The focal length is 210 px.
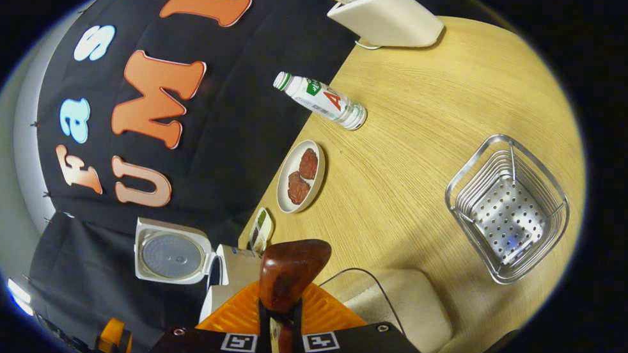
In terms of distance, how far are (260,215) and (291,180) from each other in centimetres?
22.8

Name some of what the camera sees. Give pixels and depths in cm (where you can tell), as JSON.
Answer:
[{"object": "wooden spoon", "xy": [290, 272], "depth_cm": 7.7}, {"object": "bench", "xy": [423, 164], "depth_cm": 26.2}, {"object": "metal wire basket", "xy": [506, 209]}]

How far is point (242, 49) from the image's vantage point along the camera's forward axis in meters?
0.481

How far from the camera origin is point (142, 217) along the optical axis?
0.680m

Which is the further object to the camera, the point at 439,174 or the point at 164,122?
the point at 164,122

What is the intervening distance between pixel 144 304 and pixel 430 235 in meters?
1.321

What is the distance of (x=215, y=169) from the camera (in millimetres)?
730

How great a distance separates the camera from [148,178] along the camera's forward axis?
0.625 meters

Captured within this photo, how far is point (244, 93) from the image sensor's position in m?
0.582

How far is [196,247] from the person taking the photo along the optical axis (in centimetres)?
49.0

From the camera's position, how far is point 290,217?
547mm

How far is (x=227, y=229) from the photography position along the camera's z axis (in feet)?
3.118

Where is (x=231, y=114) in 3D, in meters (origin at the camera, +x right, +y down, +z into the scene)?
(-0.265, -0.239, 0.619)

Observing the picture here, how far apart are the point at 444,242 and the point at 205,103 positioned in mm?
713

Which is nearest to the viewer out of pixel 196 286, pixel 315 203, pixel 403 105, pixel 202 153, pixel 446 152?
pixel 446 152

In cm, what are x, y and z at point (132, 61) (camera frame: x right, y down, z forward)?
(-53.6, -44.2, 34.7)

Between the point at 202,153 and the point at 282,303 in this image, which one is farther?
the point at 202,153

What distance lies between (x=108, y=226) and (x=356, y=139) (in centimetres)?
111.7
